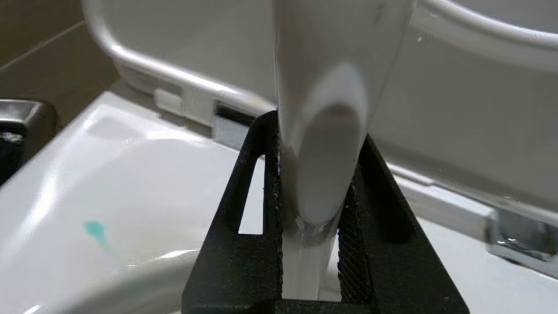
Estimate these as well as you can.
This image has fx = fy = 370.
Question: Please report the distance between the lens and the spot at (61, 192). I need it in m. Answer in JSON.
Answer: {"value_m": 0.203}

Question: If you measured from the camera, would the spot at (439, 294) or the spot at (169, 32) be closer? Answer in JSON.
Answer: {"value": "spot at (439, 294)"}

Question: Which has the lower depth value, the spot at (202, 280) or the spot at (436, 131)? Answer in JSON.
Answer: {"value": "spot at (202, 280)"}

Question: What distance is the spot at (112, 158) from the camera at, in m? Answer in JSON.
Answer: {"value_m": 0.221}

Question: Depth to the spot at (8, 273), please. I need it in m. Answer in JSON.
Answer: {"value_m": 0.174}

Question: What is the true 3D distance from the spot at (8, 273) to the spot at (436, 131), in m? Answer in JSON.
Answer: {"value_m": 0.215}

